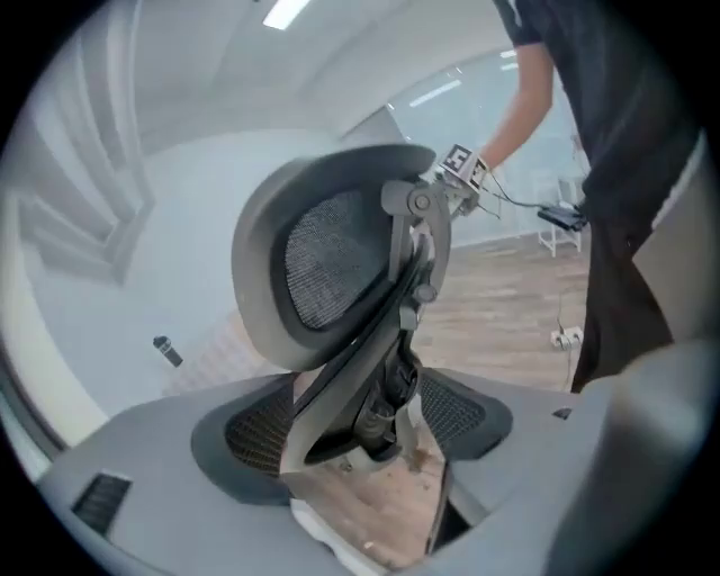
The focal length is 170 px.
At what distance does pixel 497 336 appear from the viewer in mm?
1037

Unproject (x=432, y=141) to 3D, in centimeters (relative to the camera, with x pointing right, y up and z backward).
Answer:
(99.4, 203.4, -185.0)

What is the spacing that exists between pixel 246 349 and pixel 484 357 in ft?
5.633

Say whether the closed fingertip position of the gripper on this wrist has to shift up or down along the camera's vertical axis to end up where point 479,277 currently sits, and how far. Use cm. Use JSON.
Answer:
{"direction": "up", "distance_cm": 14.3}

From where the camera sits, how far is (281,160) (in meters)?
1.633

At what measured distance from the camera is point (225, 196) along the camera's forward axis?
3.966ft

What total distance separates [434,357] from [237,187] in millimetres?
2322

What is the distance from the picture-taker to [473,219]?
2.119m

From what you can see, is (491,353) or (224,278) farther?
(224,278)

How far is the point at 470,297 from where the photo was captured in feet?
4.894

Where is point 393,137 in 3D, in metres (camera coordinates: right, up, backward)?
(0.593, 2.801, -2.578)

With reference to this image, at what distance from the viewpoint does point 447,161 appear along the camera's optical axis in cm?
27.5

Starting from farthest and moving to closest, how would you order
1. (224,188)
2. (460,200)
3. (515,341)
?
(224,188)
(515,341)
(460,200)

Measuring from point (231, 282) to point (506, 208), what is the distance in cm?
328.4

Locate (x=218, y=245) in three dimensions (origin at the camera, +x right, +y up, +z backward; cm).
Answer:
(-122.5, 34.1, -118.0)

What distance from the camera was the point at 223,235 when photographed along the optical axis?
120.7 cm

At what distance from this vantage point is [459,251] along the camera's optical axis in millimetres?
2306

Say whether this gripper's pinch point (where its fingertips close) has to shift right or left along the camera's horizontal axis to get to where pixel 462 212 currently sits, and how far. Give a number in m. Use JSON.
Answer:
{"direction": "right", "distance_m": 0.208}

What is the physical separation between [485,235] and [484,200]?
1.641 ft

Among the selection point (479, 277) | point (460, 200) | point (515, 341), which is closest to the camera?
point (460, 200)

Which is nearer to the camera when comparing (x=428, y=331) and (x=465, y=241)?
(x=428, y=331)

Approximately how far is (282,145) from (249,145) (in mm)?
445

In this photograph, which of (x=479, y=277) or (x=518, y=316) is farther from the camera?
(x=479, y=277)

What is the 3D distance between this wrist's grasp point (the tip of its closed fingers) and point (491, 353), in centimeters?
131.6

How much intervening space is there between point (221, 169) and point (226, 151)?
0.246m

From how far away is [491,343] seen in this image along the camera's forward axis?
3.380 ft

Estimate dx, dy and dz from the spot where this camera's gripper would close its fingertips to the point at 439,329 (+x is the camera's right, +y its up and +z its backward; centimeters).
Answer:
(67.6, -33.2, -128.4)
